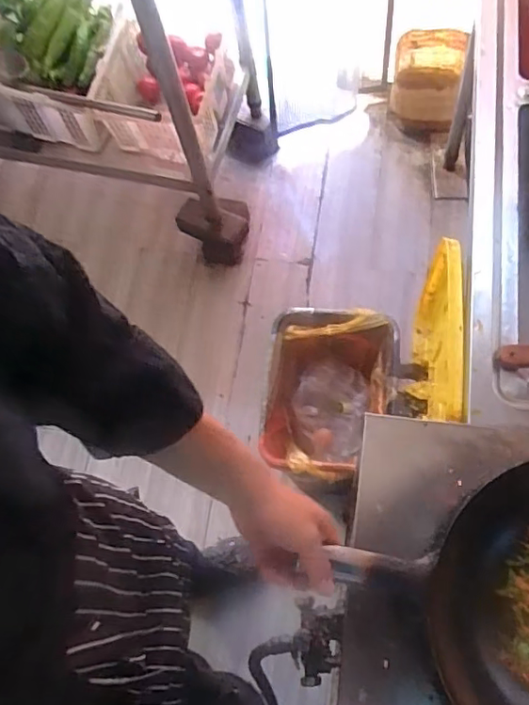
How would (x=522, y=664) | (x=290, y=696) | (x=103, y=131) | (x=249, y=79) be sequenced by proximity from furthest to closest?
(x=249, y=79) > (x=103, y=131) > (x=290, y=696) > (x=522, y=664)

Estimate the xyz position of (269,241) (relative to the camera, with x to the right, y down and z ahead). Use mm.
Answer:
(39, -315, 1726)

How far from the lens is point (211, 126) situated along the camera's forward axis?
4.851 ft

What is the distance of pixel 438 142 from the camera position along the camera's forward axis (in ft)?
5.92

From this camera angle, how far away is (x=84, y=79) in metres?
1.56

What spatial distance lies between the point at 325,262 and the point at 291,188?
31.2cm

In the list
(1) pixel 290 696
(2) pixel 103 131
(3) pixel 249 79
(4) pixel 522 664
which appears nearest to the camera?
(4) pixel 522 664

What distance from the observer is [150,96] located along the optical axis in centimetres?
157.4

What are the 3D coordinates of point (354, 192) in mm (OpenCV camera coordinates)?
(325, -512, 1881)

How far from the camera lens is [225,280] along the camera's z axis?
1761 mm

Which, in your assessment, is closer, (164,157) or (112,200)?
(164,157)

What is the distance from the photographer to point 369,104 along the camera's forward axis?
196.9cm

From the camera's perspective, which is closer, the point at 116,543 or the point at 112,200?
the point at 116,543

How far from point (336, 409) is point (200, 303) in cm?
74.0

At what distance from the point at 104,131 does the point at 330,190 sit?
693 millimetres

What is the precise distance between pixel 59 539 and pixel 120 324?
179mm

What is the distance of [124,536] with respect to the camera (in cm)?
64.6

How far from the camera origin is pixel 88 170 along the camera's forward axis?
1.62 metres

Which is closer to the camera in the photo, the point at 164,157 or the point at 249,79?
the point at 164,157

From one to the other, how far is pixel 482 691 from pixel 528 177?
2.954ft

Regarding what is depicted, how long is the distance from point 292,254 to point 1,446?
149.4 centimetres

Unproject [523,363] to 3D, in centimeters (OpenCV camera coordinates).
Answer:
(36.9, 2.1, 72.0)

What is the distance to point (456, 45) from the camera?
186.8cm
